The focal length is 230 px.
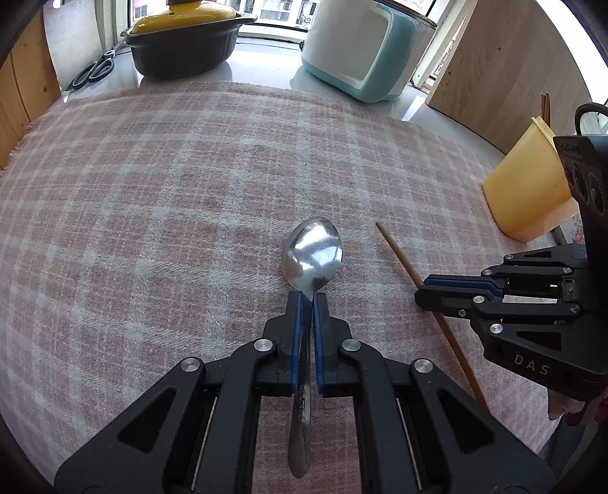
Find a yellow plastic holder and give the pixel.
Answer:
(527, 190)

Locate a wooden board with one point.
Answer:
(505, 69)

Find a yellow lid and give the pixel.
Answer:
(184, 16)

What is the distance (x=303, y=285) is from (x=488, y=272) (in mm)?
124

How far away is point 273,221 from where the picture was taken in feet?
0.494

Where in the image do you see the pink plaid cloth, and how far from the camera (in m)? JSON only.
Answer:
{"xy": [171, 197], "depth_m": 0.140}

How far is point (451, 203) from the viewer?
0.212m

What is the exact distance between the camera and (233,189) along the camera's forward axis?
0.154 meters

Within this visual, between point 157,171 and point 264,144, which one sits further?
point 264,144

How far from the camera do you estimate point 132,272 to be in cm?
11.2

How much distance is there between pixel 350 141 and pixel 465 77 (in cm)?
33.4

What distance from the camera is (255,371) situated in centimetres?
6.6

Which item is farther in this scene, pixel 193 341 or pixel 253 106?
pixel 253 106

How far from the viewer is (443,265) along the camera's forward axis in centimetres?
17.1

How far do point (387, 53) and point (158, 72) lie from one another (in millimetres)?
264

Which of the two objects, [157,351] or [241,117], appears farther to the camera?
[241,117]

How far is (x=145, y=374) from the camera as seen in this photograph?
0.090m

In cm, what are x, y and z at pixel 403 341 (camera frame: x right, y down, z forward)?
(6.5, 6.6, 13.5)

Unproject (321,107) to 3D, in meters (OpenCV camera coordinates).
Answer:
(0.018, -0.146, 0.228)

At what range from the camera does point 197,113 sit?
182 millimetres

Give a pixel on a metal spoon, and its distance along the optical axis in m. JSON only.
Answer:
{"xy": [313, 248], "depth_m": 0.134}

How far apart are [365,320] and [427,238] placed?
0.094 metres
